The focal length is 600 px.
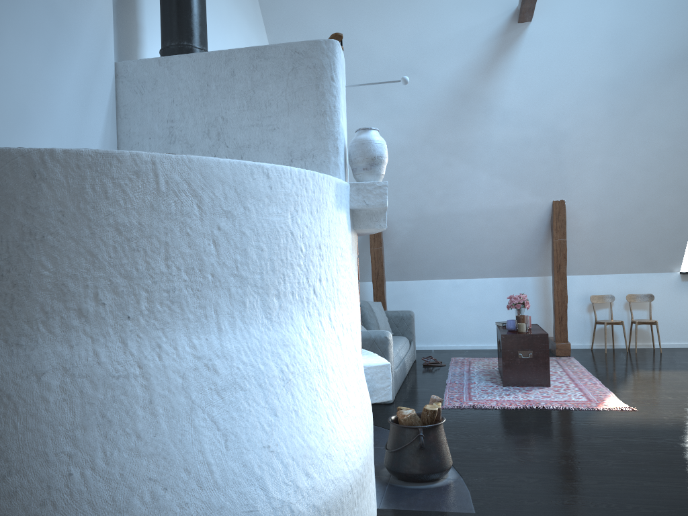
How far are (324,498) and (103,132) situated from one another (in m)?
2.12

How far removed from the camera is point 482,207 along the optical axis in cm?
727

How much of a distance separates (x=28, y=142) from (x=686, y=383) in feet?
18.3

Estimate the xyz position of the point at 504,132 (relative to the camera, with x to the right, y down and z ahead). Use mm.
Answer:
(1771, -1385, 6584)

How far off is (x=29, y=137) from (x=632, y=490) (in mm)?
3281

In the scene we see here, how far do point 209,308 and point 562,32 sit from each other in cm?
514

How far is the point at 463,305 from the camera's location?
26.4 ft

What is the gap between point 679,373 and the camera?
590 centimetres

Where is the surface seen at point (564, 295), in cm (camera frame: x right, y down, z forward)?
(266, 45, 721)

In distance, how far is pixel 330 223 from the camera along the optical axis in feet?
8.70

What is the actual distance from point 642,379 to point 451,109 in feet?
11.0

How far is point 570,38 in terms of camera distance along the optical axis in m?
5.85

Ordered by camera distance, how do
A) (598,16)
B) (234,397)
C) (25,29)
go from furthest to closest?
1. (598,16)
2. (25,29)
3. (234,397)

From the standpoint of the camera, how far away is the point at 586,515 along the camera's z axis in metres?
2.73

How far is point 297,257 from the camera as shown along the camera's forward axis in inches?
94.7

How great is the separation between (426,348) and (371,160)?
18.2 feet

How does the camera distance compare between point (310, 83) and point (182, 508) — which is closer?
point (182, 508)

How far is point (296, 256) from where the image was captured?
94.6 inches

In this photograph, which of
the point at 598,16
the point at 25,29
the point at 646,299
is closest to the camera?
the point at 25,29

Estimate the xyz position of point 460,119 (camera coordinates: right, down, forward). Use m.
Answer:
(1.28, -1.53, 6.55)

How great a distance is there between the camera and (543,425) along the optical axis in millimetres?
4226

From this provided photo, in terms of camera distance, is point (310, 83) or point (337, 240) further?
point (310, 83)

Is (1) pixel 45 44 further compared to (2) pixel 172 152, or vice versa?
(2) pixel 172 152
